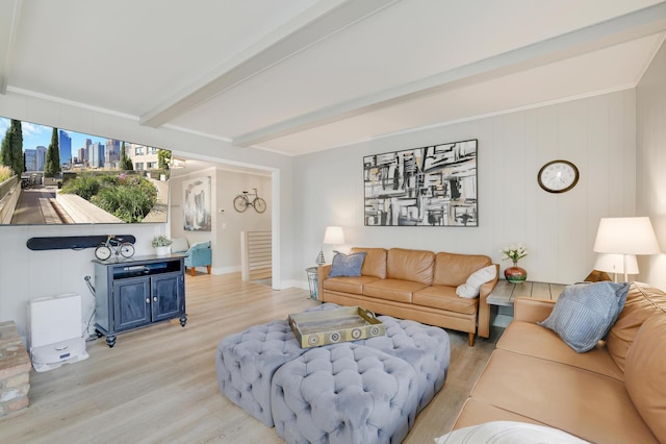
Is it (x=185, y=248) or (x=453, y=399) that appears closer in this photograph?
(x=453, y=399)

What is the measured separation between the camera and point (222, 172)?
7297 millimetres

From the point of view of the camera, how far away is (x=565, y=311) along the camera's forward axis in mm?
1997

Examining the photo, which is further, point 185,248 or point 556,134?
point 185,248

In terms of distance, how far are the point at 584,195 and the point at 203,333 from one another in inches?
171

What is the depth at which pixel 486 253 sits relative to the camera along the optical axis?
3.71m

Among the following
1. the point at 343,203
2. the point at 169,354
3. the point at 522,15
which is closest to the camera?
the point at 522,15

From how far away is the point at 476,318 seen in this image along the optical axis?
3.08 metres

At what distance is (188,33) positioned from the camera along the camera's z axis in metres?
2.10

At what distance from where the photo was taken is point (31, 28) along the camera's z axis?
205cm

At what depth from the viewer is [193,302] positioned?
15.4ft

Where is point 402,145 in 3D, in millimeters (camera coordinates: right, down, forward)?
(994, -1099, 4383)

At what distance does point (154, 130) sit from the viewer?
3920 mm

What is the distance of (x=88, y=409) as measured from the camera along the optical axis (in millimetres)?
2084

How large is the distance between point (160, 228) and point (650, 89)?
513 centimetres

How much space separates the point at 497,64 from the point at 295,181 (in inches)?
159

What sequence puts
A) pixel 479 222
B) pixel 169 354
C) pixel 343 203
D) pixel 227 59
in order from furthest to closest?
pixel 343 203
pixel 479 222
pixel 169 354
pixel 227 59

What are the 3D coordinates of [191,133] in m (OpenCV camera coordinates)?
(-1.98, -1.24, 4.29)

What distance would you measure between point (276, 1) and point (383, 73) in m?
1.14

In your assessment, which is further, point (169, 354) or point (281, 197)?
point (281, 197)

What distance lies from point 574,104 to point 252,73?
3.24m

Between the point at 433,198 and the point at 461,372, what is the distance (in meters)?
2.21

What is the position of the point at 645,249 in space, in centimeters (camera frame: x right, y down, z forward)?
(213, 19, 208)
